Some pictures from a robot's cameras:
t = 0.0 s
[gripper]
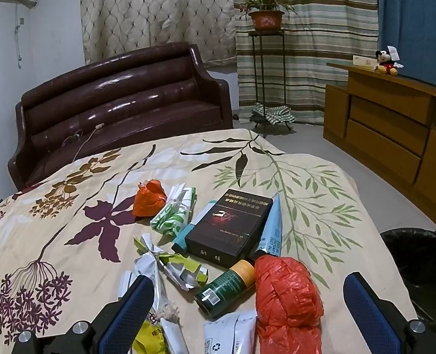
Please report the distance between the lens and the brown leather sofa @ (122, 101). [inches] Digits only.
76.6

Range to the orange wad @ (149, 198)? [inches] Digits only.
10.3

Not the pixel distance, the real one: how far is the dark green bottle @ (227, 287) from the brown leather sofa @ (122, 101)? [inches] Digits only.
84.3

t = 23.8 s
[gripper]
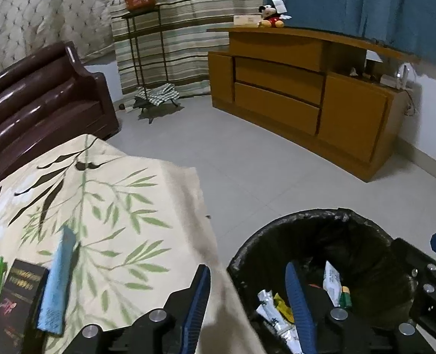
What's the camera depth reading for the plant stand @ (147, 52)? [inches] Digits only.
69.4

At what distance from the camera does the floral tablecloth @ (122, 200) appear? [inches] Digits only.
8.2

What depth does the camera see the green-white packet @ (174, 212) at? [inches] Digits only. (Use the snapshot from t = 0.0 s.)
9.9

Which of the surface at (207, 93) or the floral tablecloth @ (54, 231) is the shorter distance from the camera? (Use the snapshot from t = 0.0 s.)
floral tablecloth @ (54, 231)

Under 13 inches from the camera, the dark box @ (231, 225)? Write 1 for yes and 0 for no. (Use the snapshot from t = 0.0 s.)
1

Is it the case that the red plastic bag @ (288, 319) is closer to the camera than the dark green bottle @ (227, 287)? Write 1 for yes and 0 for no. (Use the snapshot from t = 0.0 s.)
1

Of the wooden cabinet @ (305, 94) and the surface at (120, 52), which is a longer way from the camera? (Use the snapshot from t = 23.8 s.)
surface at (120, 52)

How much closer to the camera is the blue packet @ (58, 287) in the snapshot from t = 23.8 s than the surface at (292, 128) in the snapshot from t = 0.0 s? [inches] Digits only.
80.0

